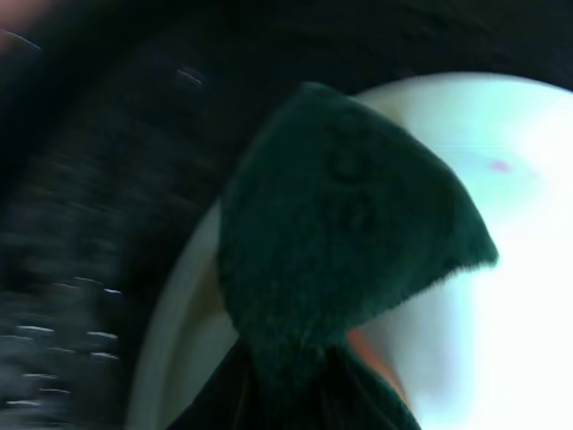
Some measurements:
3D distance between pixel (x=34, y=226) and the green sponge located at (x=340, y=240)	8.1 centimetres.
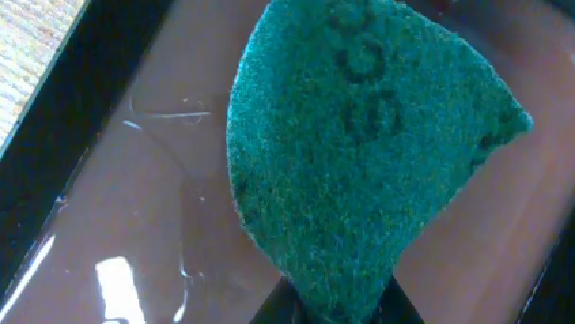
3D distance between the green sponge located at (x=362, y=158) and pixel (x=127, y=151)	10.7 centimetres.
